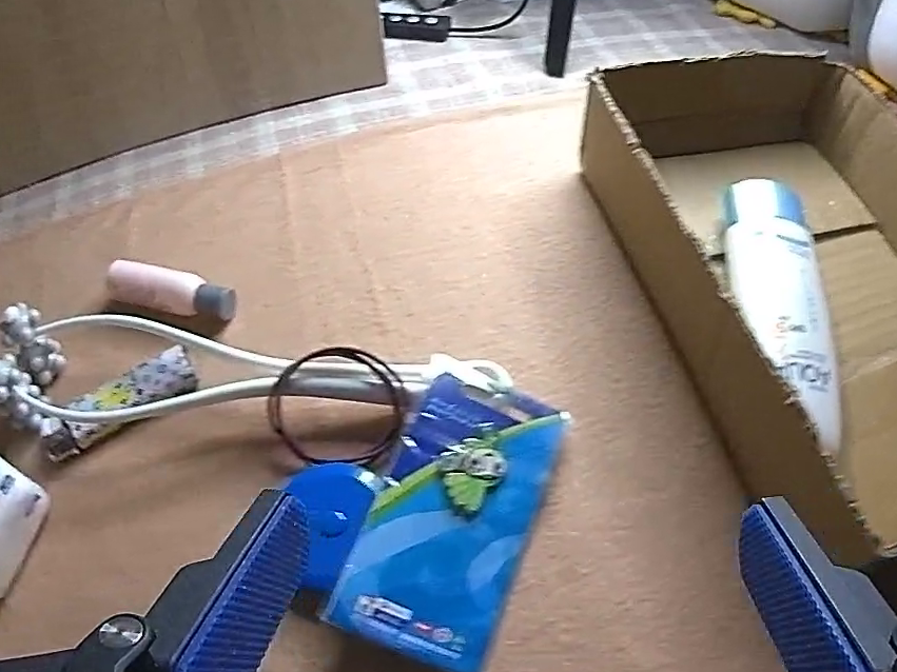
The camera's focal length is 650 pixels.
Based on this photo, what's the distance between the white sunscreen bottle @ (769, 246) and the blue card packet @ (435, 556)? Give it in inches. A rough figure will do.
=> 8
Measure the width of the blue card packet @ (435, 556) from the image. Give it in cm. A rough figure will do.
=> 6
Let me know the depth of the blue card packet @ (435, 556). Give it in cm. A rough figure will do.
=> 22
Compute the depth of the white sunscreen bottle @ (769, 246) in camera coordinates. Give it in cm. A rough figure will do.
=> 28
